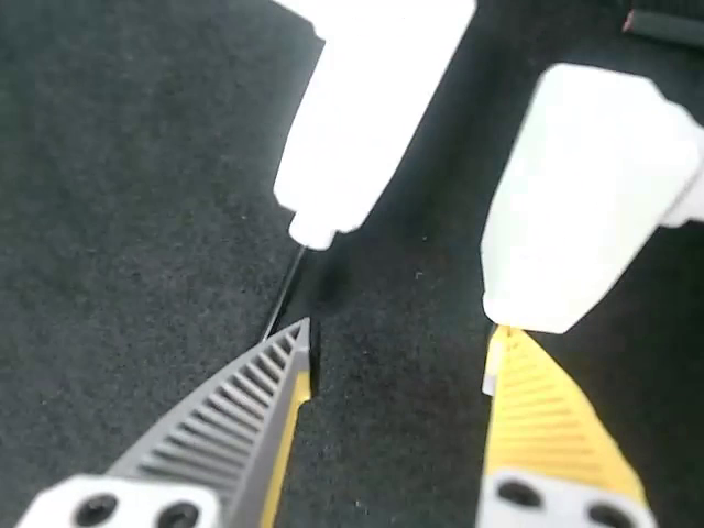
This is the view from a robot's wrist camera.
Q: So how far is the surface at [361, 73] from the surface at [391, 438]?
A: 95 millimeters
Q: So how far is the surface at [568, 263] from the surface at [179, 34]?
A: 91 millimeters
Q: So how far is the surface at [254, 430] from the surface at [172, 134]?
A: 67 millimeters
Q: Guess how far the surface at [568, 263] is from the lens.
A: 94 millimeters
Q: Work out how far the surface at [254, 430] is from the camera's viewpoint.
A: 90 millimeters
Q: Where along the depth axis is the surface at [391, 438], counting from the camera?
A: 136 millimeters
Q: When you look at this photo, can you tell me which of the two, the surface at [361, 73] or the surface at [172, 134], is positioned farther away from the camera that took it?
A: the surface at [172, 134]
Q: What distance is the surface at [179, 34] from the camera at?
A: 106 millimeters
